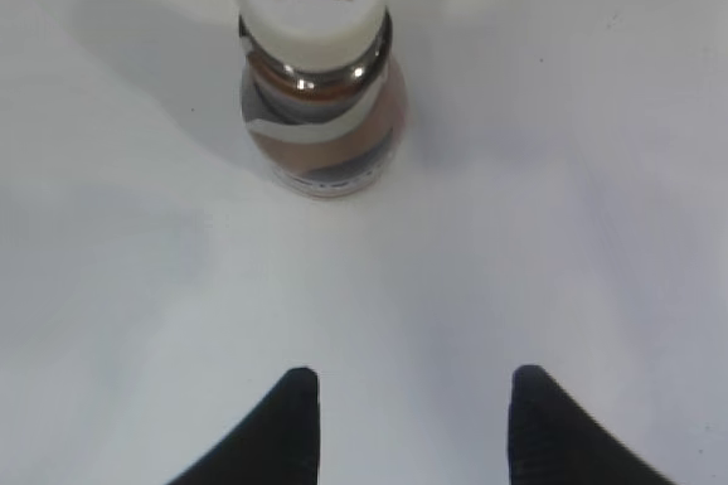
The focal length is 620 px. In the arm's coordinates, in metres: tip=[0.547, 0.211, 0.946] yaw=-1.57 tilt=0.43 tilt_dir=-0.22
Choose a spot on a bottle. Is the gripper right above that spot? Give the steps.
Bottle: pixel (323, 88)
Spot straight below the gripper: (372, 331)
Gap right in the picture ≈ -0.020 m
Gap up in the picture ≈ 0.074 m
Picture right, in the arm's axes = (cos(yaw), sin(yaw)) = (cos(-1.57), sin(-1.57)) = (0.001, -1.000)
Picture up, in the arm's axes = (-sin(yaw), cos(yaw)) = (1.000, 0.001)
Move = gap right * picture right + gap up * picture up = -0.020 * (0.001, -1.000) + 0.074 * (1.000, 0.001) = (0.074, 0.020) m
Target = tip + move = (0.547, 0.211) + (0.074, 0.020) = (0.621, 0.231) m
Distance to move = sqrt(0.074^2 + 0.020^2) = 0.077 m
Lined up (within 0.02 m)? 0.077 >= 0.02, so no
